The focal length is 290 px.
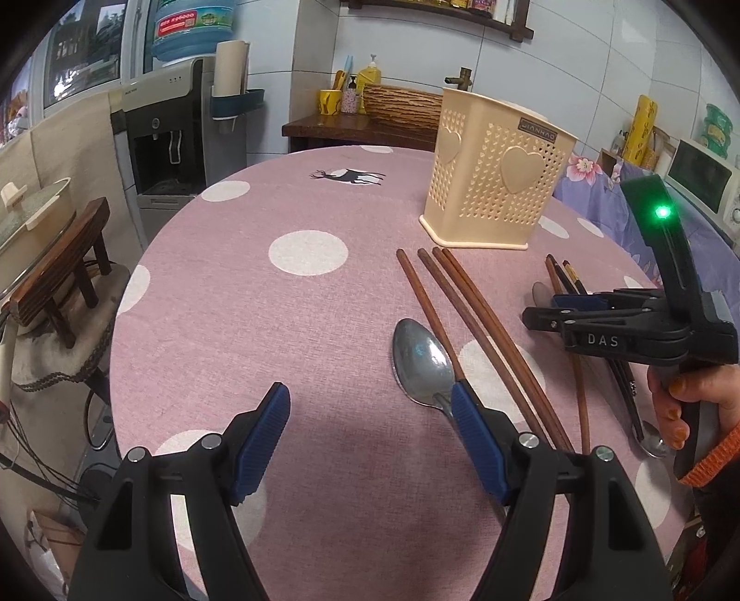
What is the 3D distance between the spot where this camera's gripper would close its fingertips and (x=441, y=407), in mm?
51

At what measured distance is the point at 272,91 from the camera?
0.657 m

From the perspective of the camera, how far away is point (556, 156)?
0.693ft

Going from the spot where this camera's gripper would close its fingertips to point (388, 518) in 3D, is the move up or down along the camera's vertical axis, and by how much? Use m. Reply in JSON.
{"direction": "down", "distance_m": 0.064}

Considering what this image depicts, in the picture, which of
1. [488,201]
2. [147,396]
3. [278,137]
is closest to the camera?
[147,396]

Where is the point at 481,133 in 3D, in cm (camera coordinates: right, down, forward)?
(9.1, -14.6, 18.8)

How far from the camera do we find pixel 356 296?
0.211 meters

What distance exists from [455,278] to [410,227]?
9.1 cm

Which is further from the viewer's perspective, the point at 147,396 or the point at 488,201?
the point at 488,201

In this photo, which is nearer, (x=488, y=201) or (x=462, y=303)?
(x=462, y=303)

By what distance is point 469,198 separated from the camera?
0.239 metres

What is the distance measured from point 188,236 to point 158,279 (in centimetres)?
6.7

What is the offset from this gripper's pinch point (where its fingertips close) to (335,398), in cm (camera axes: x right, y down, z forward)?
(-2.0, 1.4, 2.2)

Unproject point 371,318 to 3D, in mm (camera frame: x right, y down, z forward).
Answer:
(0, 6, 197)

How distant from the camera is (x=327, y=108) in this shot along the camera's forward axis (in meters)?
0.863

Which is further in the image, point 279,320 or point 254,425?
point 279,320

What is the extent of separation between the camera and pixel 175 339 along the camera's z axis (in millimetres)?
160

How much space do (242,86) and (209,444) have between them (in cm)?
82.0

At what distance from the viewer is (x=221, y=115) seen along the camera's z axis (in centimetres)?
53.9

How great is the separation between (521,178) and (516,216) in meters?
0.048

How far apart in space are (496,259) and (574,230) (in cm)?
28.0

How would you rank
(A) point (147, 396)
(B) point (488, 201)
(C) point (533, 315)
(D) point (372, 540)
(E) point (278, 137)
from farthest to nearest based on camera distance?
1. (E) point (278, 137)
2. (B) point (488, 201)
3. (C) point (533, 315)
4. (A) point (147, 396)
5. (D) point (372, 540)

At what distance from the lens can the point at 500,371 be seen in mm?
175

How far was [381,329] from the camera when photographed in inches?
7.53

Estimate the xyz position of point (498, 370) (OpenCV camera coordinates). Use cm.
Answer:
(8.6, 4.1, 17.6)

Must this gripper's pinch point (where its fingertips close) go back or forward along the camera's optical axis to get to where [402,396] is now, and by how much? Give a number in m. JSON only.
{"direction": "forward", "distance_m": 0.028}

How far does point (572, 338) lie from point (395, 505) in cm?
13.7
